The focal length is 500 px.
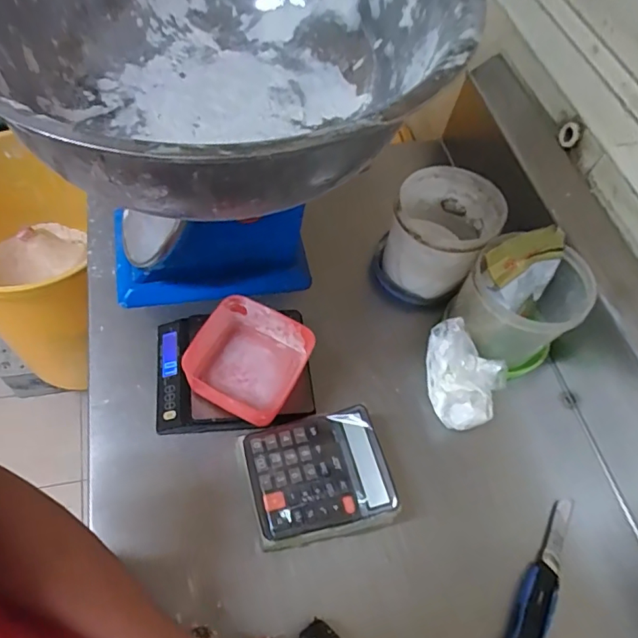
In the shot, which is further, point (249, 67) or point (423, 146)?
point (423, 146)

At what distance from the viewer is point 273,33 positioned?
58.6 cm

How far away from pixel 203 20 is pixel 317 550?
63.2cm

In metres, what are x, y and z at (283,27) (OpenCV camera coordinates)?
(-0.045, -0.329, 0.585)

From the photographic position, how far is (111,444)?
0.595 meters

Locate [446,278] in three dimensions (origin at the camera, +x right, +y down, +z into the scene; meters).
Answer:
(0.168, -0.052, 0.722)

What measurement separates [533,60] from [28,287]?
2.955ft

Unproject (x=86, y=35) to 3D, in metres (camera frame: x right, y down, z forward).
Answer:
(-0.261, -0.315, 0.542)

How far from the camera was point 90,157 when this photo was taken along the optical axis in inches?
13.21

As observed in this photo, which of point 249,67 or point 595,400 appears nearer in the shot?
point 249,67

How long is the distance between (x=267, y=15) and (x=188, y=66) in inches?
4.14

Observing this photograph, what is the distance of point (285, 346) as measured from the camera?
645 millimetres

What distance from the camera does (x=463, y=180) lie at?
2.423ft

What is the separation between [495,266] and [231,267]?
1.140 feet

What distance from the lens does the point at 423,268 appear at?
70.5 centimetres

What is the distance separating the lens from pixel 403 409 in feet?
2.250

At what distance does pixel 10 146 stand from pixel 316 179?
957mm

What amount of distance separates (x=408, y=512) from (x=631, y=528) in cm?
27.0

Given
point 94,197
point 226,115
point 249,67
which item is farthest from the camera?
point 94,197

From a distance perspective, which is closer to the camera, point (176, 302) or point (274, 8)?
point (274, 8)

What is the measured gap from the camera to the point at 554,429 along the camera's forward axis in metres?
0.715

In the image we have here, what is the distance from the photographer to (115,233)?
2.468ft

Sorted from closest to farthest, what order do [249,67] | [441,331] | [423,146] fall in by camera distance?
[249,67]
[441,331]
[423,146]
